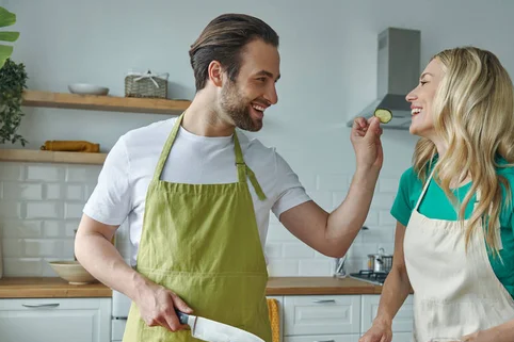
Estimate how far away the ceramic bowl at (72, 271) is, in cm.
366.8
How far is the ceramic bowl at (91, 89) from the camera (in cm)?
393.9
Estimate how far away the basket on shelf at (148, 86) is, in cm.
406.6
